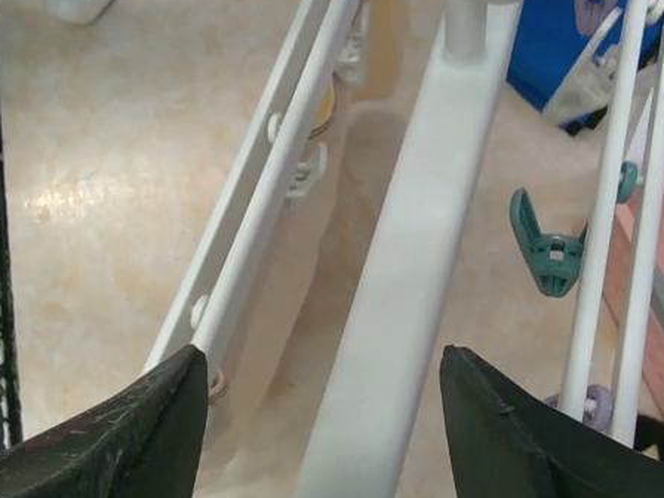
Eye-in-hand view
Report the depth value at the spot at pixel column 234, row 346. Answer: 21.2 centimetres.
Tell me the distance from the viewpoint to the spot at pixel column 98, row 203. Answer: 49.1 centimetres.
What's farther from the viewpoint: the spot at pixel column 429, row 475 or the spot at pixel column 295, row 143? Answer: The spot at pixel column 429, row 475.
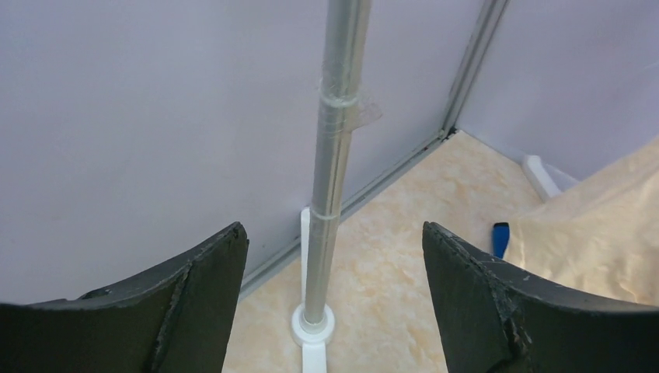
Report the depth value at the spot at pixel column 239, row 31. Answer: 27.8 centimetres.
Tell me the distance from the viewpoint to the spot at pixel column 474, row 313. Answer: 9.2 centimetres.
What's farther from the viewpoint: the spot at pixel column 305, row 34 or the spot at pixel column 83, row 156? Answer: The spot at pixel column 305, row 34.
